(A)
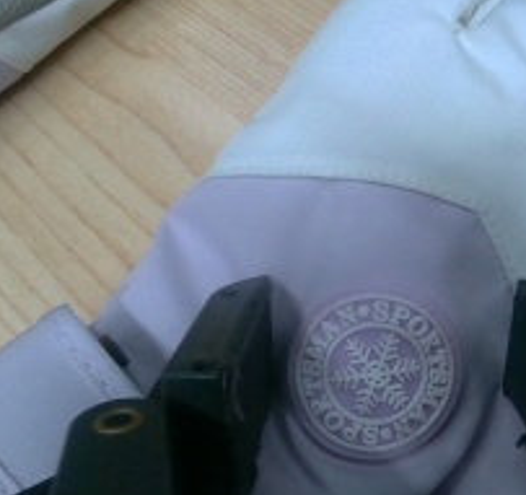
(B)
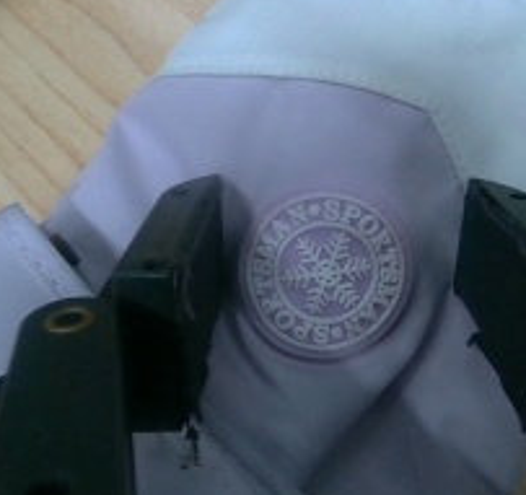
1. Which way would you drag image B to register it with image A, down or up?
Down.
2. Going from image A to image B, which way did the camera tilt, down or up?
Down.
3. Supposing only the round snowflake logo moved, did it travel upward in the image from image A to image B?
Yes.
